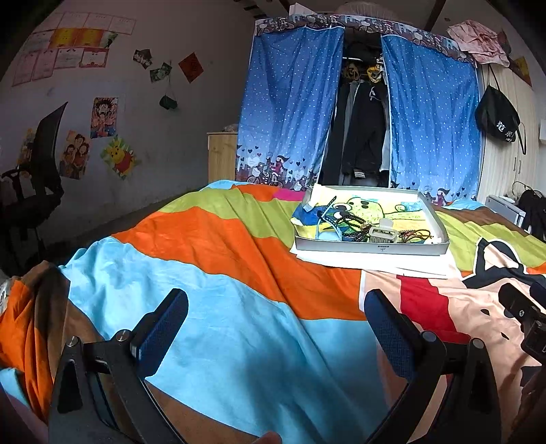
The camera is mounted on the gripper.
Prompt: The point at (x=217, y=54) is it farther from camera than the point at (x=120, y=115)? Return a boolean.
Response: True

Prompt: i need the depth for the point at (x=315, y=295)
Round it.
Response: Roughly 0.30m.

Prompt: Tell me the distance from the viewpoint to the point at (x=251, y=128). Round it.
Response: Estimated at 1.26m.

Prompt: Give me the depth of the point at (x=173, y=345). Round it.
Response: It's 0.19m away.

